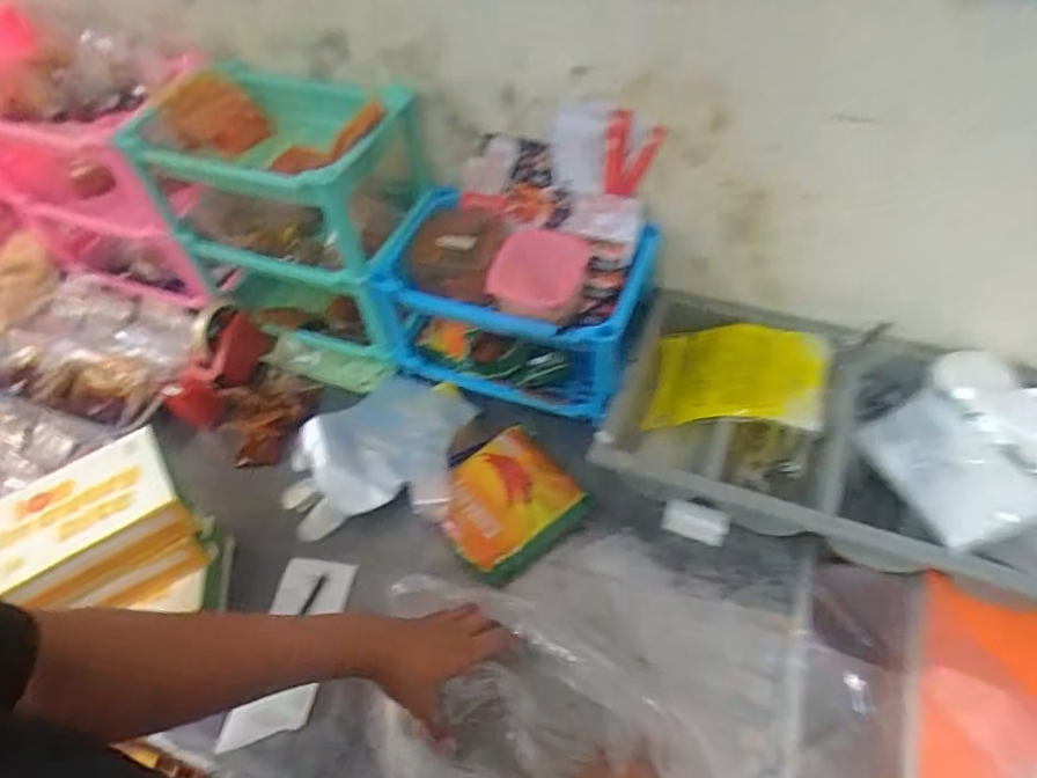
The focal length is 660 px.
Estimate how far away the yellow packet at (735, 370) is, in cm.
80.6
